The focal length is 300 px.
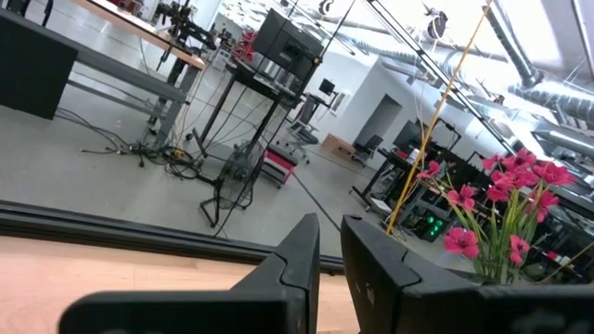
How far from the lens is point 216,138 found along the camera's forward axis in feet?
9.340

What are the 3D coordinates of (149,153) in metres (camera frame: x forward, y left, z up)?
(2.225, 1.111, 0.125)

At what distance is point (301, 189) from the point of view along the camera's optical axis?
3.527m

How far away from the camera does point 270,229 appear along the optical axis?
7.620 feet

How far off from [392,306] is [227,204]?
2.081 meters

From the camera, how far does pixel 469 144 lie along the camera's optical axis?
4.507m

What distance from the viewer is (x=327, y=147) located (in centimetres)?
477.4

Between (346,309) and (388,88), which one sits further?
(388,88)

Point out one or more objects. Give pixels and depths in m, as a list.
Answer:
- pink flowers (502, 192): 0.399 m

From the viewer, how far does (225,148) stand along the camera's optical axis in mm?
2795

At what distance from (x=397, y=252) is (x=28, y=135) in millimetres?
2262

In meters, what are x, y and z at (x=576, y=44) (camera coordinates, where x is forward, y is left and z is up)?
(3.005, -2.797, 1.264)

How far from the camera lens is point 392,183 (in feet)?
13.683

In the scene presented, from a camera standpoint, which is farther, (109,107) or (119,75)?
(109,107)

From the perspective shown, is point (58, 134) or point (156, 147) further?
point (156, 147)

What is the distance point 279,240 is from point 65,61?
5.952 ft

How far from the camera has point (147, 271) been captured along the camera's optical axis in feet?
1.056

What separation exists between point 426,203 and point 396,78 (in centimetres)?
192.6
